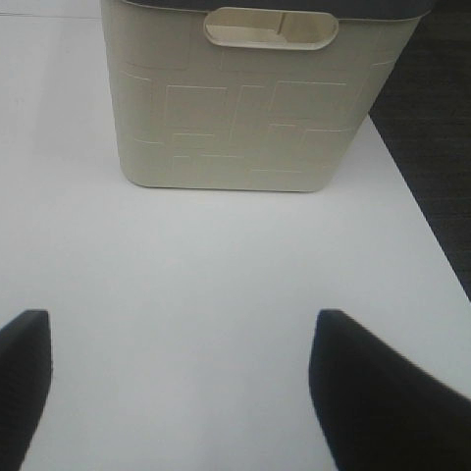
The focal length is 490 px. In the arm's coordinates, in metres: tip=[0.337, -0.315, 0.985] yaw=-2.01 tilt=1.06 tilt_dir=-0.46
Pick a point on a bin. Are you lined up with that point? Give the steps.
Bin: at (260, 108)
Spot straight below the gripper: below the image
Offset right in the image ≈ 0.062 m
Offset up in the image ≈ 0.225 m
Image right, in the arm's axes = (cos(yaw), sin(yaw)) = (cos(-2.01), sin(-2.01)) = (-0.425, -0.905)
Image up, in the arm's axes = (-sin(yaw), cos(yaw)) = (0.905, -0.425)
Move = offset right × image right + offset up × image up = 0.062 × (-0.425, -0.905) + 0.225 × (0.905, -0.425) = (0.177, -0.152) m
Target = tip + move = (0.337, -0.315) + (0.177, -0.152) = (0.514, -0.467) m
Distance to move = √(0.177² + (-0.152)²) = 0.233 m
Lined up (within 0.02 m)? 0.233 ≥ 0.02, so no
